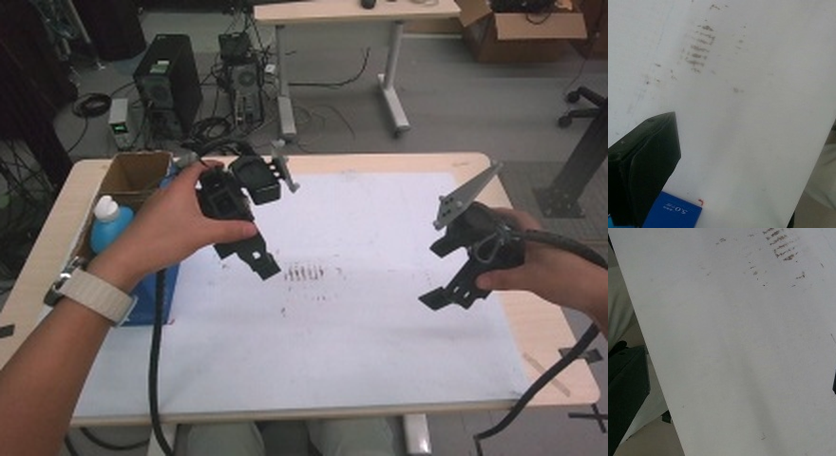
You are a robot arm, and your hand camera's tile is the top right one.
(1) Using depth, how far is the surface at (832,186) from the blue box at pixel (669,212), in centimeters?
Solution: 34.2
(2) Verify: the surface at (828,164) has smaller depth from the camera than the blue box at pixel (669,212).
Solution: no
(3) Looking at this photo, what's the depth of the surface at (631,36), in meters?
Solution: 0.333
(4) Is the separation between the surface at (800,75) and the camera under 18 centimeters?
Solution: no
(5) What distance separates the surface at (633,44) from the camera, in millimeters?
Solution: 334
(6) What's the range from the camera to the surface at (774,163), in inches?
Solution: 12.5
